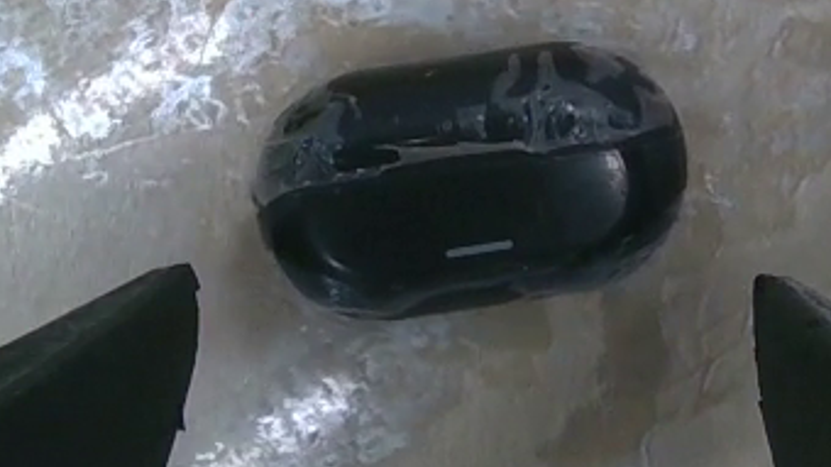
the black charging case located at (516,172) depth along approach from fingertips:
0.3 inches
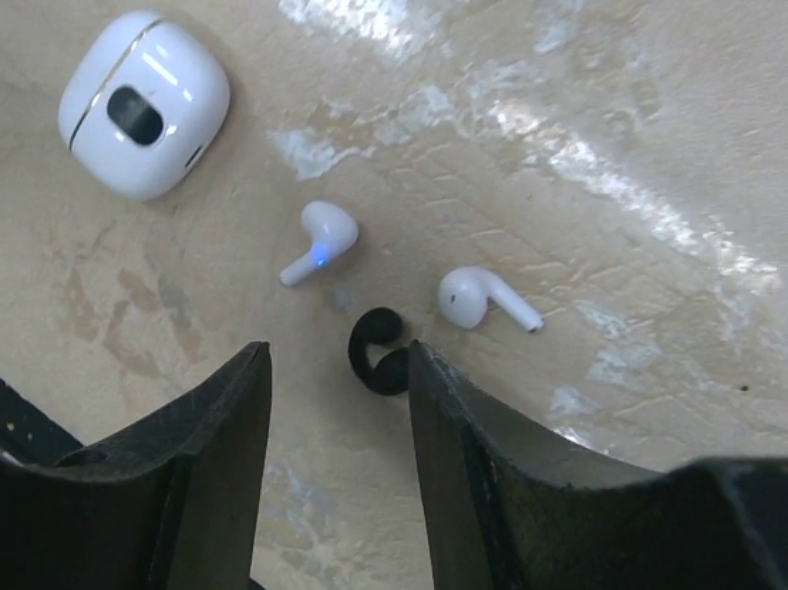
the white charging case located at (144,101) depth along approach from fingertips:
2.5 inches
